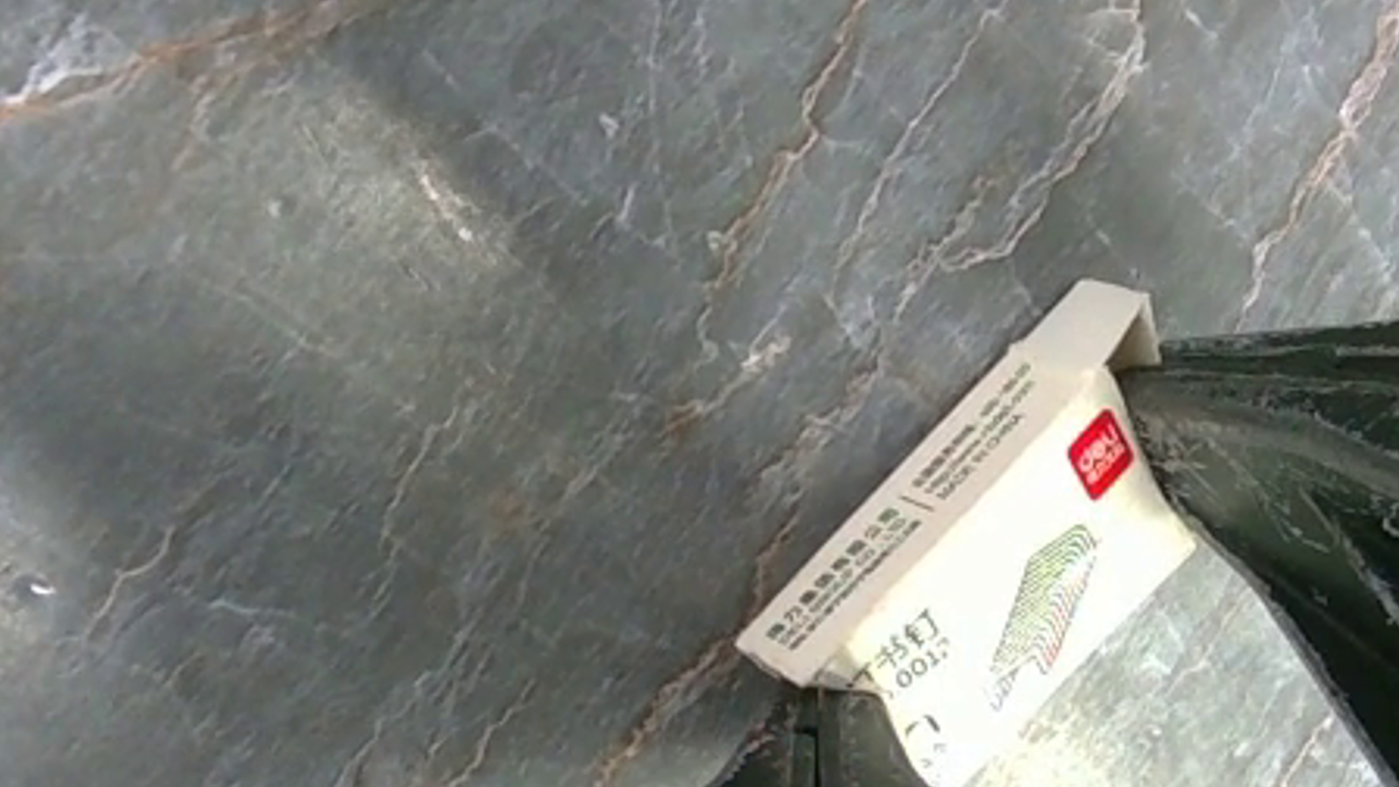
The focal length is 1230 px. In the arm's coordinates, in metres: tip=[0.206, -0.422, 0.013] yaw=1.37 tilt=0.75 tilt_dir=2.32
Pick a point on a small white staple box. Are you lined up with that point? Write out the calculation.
Small white staple box: at (985, 560)
Where the gripper would land, going straight down: (800, 696)
Gap right in the picture ≈ 0.016 m
Gap up in the picture ≈ 0.020 m
Picture right, in the arm's axes = (cos(yaw), sin(yaw)) = (cos(1.37), sin(1.37)) = (0.199, 0.980)
Picture up, in the arm's axes = (-sin(yaw), cos(yaw)) = (-0.980, 0.199)
Move = gap right × picture right + gap up × picture up = 0.016 × (0.199, 0.980) + 0.020 × (-0.980, 0.199) = (-0.016, 0.020) m
New position = tip + move = (0.206, -0.422) + (-0.016, 0.020) = (0.190, -0.402) m
Length of the move = √((-0.016)² + 0.020²) = 0.026 m
Lined up (within 0.02 m)? 0.026 ≥ 0.02, so no
